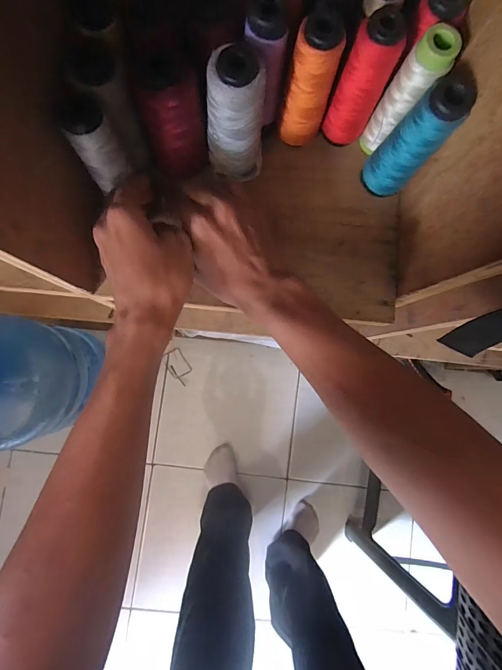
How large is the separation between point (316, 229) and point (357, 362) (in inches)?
7.30

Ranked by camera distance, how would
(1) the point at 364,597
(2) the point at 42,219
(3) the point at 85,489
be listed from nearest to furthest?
(3) the point at 85,489, (2) the point at 42,219, (1) the point at 364,597

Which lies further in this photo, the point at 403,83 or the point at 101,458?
the point at 403,83

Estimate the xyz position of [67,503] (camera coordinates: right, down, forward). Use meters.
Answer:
(-0.110, 0.101, 0.195)

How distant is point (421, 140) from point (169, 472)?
963mm

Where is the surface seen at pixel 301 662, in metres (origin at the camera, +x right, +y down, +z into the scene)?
(0.084, 0.538, 0.536)

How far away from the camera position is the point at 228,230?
26.6cm

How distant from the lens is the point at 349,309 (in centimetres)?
34.6

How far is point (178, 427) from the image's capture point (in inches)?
38.12

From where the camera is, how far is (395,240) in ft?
1.157

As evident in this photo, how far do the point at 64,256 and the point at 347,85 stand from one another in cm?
29.0

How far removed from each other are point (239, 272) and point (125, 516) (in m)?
0.197

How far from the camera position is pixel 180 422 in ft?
3.179

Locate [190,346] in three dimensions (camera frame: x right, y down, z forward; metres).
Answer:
(-0.179, 0.035, 0.970)

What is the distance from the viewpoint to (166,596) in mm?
901

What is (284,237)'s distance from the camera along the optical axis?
35.0 cm

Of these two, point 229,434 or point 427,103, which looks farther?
point 229,434

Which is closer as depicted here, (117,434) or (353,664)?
(117,434)

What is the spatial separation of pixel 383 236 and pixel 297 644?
676 mm

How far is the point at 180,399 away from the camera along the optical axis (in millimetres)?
972

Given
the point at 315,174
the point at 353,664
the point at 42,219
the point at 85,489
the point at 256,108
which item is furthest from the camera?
the point at 353,664

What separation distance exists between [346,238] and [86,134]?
0.253 m

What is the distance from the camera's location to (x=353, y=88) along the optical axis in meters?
0.294
